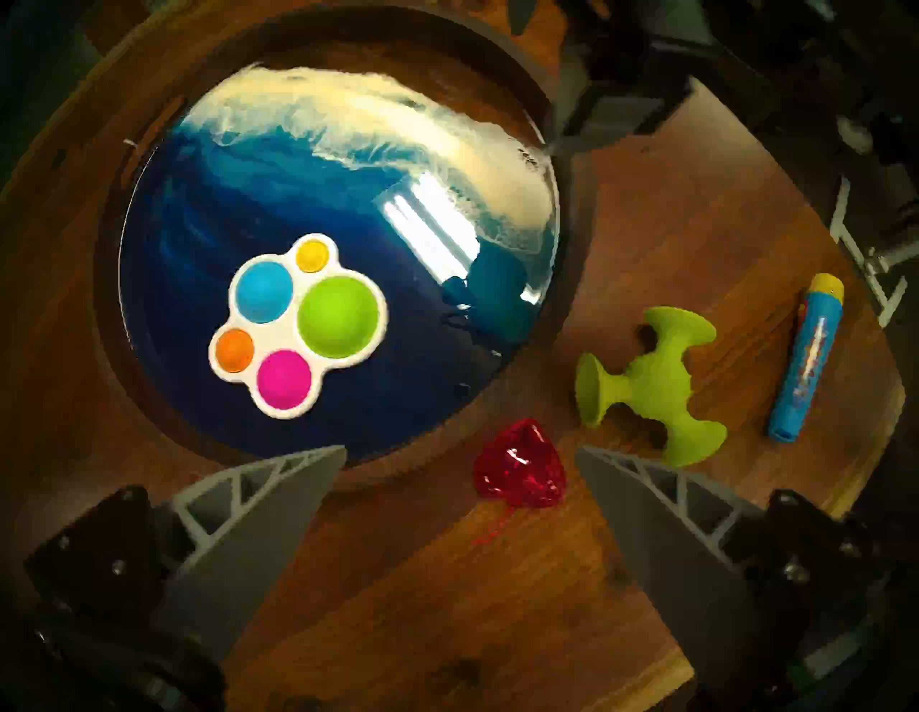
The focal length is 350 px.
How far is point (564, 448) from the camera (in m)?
0.259
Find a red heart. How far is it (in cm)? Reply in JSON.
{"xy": [518, 468], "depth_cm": 23.6}
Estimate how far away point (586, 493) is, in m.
0.255
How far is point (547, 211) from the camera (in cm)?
26.6
